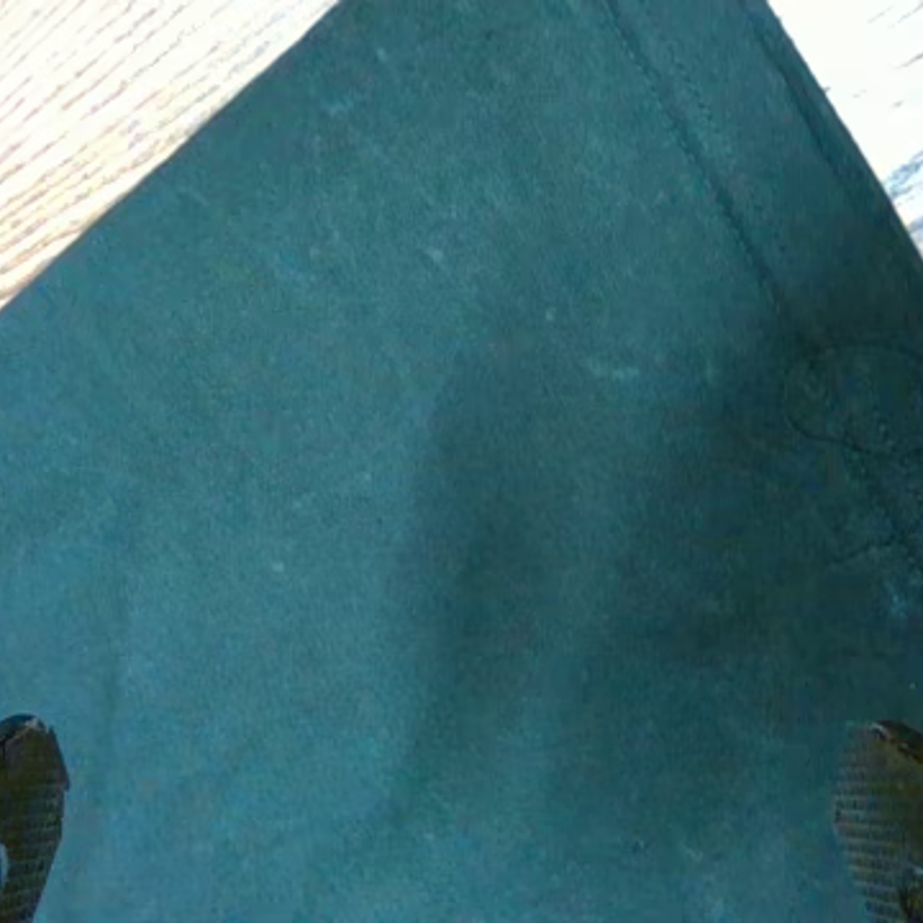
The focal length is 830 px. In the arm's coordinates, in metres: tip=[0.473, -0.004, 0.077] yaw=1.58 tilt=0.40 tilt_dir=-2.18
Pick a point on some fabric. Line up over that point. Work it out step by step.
Fabric: at (460, 490)
Where the gripper would land: (582, 550)
Gap right in the picture ≈ -0.027 m
Gap up in the picture ≈ 0.010 m
Picture right, in the arm's axes = (cos(yaw), sin(yaw)) = (cos(1.58), sin(1.58)) = (-0.009, 1.000)
Picture up, in the arm's axes = (-sin(yaw), cos(yaw)) = (-1.000, -0.009)
Move = gap right × picture right + gap up × picture up = -0.027 × (-0.009, 1.000) + 0.010 × (-1.000, -0.009) = (-0.010, -0.027) m
Target = tip + move = (0.473, -0.004) + (-0.010, -0.027) = (0.463, -0.031) m
Distance to move = √((-0.010)² + (-0.027)²) = 0.029 m
Lined up already (within 0.02 m)? 0.029 ≥ 0.02, so no
